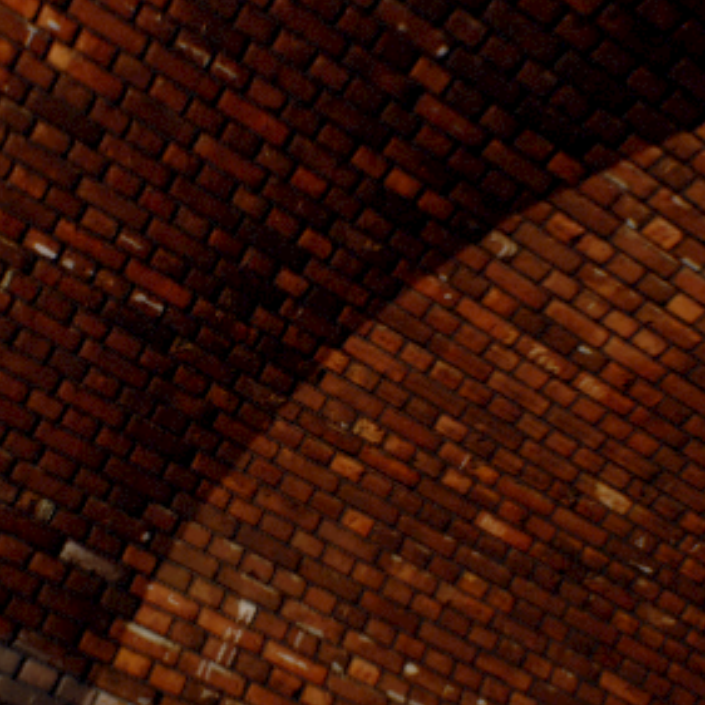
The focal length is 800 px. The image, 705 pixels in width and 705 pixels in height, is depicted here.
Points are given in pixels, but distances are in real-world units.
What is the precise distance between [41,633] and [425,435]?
1.80 m

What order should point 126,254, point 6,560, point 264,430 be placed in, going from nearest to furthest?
point 6,560
point 126,254
point 264,430

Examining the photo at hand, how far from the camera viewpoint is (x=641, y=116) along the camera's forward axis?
3.10 meters

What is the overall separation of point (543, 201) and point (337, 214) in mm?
785

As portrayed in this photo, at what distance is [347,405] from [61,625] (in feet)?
4.85

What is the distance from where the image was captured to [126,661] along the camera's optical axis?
299 centimetres

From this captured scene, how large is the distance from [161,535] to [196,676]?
58 centimetres

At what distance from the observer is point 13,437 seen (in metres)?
2.98

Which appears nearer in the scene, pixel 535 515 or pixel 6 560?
pixel 6 560

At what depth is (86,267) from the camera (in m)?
3.11

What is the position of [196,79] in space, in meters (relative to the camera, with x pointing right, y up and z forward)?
(-0.60, 1.01, 3.01)

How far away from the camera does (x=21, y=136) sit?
297 cm

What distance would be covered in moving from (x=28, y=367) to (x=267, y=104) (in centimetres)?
138

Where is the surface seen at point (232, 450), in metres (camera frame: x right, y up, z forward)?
(-0.52, -0.42, 3.33)

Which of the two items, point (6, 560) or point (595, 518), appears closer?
point (6, 560)

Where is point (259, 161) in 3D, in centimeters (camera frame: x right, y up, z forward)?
(-38, 73, 315)

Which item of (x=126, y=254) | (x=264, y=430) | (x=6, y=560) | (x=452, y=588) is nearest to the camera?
(x=6, y=560)

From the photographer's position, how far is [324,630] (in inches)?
133

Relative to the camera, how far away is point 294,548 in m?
3.40

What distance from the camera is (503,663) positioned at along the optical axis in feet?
12.2

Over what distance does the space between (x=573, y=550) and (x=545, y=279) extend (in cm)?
129

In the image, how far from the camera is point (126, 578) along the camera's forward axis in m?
3.07

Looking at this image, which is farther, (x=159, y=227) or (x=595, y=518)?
(x=595, y=518)
